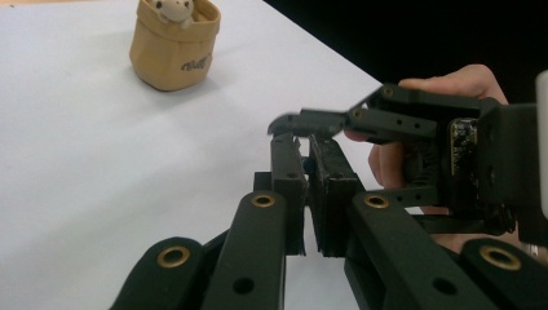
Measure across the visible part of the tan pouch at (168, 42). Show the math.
Actual size ≈ 7.6 cm
Endpoints: (134, 36), (212, 50)
Apparent size = √((212 − 134)² + (50 − 36)²) = 79 px
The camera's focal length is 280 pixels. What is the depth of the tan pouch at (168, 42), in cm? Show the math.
Distance = focal length × actual size / apparent size = 280 × 7.6 / 79 = 26.9 cm
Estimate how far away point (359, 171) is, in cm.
32.5
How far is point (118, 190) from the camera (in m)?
0.21
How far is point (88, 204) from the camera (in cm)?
19.6
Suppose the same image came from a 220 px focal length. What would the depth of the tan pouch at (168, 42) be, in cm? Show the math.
Distance = focal length × actual size / apparent size = 220 × 7.6 / 79 = 21.2 cm
